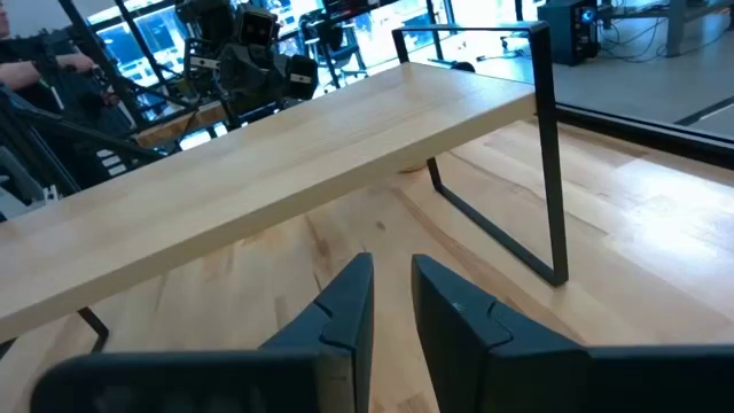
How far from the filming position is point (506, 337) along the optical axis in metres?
0.062

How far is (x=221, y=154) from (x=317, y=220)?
0.198 meters

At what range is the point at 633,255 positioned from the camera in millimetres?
273

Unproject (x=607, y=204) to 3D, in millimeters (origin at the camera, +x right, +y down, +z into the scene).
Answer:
(213, -1, 327)

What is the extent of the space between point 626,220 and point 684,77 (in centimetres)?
305.7

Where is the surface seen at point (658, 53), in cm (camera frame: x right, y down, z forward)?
(233.5, -121.5, 295.0)

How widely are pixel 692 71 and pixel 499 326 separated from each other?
343.4cm

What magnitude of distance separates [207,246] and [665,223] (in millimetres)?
331

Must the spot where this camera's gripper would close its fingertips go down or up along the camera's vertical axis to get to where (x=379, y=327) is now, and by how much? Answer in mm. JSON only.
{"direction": "down", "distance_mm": 75}

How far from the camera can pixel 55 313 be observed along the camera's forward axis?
0.171 metres

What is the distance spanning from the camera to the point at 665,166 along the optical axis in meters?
0.346

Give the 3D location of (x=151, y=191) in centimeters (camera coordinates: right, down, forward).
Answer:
(-14.7, -1.0, 25.6)

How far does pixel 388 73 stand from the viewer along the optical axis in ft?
1.121

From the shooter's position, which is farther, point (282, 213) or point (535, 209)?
point (535, 209)

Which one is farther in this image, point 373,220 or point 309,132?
point 373,220

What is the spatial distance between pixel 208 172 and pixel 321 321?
0.216m

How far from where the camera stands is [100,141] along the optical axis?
0.643 m

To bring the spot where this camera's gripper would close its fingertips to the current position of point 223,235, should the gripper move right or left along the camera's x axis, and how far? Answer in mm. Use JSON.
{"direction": "left", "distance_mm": 79}

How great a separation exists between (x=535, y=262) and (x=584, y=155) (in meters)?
0.182

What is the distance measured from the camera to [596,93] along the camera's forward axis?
2.707 metres

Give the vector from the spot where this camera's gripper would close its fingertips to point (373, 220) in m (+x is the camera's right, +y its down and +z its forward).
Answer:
(-0.002, -0.002, 0.314)

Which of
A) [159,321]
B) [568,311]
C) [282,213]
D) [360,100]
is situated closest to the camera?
[282,213]

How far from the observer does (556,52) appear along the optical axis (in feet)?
11.378

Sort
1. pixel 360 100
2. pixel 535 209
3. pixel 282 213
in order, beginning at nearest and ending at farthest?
1. pixel 282 213
2. pixel 360 100
3. pixel 535 209

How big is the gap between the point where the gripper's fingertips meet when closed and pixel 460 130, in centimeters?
10.9

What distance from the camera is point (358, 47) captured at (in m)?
4.694

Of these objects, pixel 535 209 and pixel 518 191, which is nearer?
pixel 535 209
